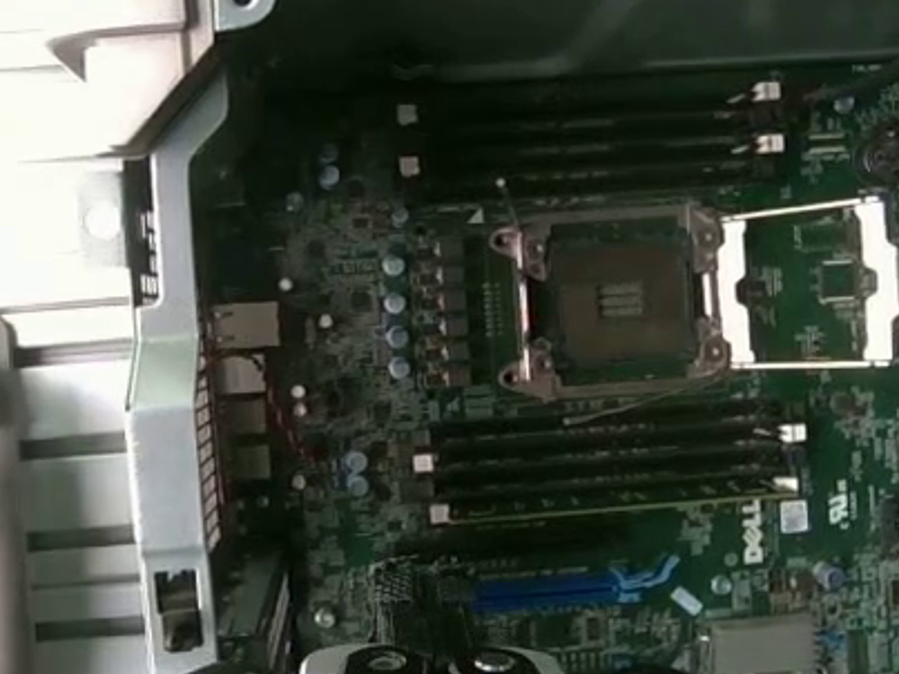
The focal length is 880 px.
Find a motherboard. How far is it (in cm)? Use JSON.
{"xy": [585, 364], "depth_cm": 35.6}
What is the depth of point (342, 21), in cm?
25.4
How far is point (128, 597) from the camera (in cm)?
37.6
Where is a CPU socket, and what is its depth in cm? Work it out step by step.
Position in the image: (614, 286)
Endpoints: (517, 309), (717, 293)
Apparent size = √((717 - 517)² + (309 - 293)²) = 201 px
Physical size ≈ 8.1 cm
Distance = focal length × physical size / apparent size = 880 × 8.1 / 201 = 35.5 cm
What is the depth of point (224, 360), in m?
0.33
